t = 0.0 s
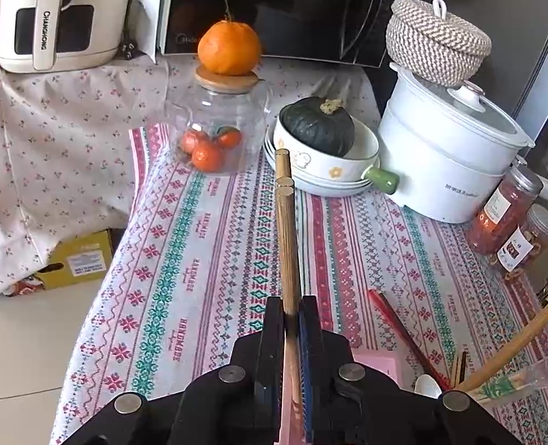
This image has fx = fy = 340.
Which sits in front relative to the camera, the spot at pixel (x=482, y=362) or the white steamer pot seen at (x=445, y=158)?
the spot at pixel (x=482, y=362)
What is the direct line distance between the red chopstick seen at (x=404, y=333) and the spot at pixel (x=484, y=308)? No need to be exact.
6 in
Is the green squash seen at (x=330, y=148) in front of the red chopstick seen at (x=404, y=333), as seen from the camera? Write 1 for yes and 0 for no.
0
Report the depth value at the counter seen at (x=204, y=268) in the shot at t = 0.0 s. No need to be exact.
13 in
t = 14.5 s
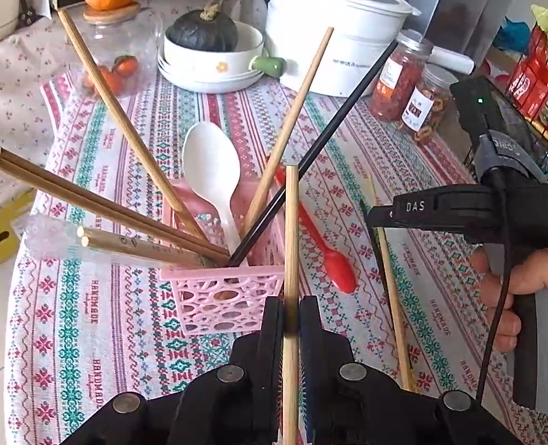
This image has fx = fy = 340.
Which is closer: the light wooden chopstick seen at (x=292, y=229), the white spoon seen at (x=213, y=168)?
the light wooden chopstick
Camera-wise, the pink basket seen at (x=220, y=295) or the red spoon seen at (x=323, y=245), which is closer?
the pink basket
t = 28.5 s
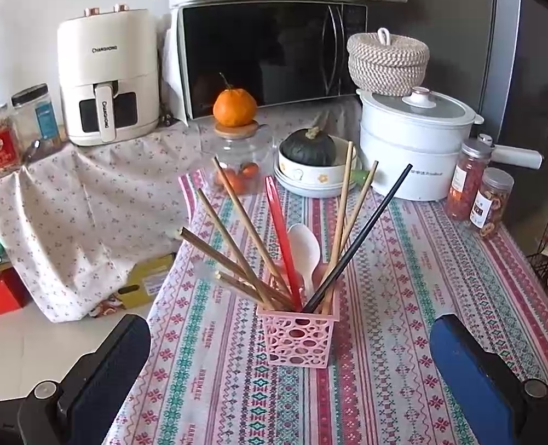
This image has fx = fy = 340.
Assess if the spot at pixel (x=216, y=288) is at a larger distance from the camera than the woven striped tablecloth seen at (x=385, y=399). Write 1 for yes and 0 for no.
1
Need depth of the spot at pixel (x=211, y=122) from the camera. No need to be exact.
30 in
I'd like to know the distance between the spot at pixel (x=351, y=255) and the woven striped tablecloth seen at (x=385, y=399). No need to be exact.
7 in
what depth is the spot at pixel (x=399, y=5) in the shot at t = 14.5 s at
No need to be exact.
16 in
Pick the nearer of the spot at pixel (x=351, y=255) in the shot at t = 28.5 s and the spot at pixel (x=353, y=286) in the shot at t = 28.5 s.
the spot at pixel (x=351, y=255) in the shot at t = 28.5 s
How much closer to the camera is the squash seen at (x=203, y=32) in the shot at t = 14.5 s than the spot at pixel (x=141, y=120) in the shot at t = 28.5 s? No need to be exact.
11 in
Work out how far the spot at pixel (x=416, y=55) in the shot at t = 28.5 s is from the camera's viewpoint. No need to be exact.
21 in
